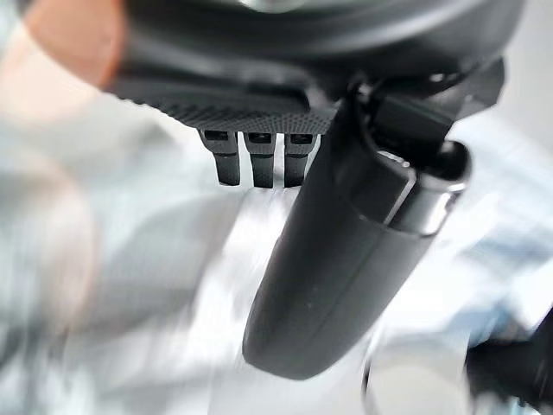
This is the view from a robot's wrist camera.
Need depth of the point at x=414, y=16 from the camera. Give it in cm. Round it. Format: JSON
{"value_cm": 4}
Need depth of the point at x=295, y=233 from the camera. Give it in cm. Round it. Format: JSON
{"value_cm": 7}
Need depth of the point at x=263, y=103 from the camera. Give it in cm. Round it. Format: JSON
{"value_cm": 6}
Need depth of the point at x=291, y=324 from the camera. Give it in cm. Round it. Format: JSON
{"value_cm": 9}
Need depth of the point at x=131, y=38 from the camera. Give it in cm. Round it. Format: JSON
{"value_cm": 5}
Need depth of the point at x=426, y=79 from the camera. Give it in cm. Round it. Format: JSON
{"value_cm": 5}
